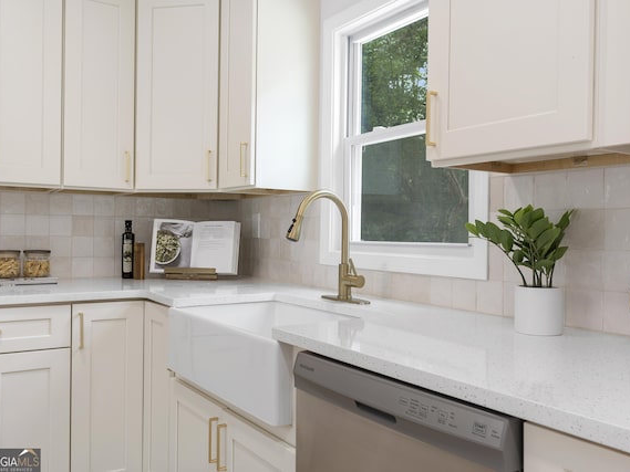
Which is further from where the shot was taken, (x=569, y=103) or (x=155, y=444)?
(x=155, y=444)

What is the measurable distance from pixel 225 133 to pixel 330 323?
1354 mm

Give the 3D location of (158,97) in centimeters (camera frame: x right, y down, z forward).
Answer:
(-74, -65, 268)

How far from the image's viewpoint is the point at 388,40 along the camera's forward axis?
91.8 inches

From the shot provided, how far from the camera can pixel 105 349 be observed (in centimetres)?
236

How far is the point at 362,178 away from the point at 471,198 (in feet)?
2.25

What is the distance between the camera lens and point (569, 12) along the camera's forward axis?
1.14 meters

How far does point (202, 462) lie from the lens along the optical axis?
1.83 metres

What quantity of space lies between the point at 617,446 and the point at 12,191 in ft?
9.13

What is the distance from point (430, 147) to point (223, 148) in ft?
4.42

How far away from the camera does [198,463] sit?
186 centimetres

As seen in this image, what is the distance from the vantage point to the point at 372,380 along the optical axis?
112 cm

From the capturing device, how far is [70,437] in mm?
2318

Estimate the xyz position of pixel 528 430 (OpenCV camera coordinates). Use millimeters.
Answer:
(328, 299, 860)

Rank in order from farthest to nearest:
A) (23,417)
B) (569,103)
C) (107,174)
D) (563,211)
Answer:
(107,174), (23,417), (563,211), (569,103)

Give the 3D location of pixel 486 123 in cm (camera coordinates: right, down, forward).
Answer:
(40, -27, 132)

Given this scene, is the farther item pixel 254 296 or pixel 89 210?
pixel 89 210

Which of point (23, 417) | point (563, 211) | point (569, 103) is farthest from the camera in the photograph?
point (23, 417)

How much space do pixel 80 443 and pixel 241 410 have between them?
1087mm

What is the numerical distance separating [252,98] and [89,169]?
85cm

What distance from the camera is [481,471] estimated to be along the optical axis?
908mm

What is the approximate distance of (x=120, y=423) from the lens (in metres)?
2.41
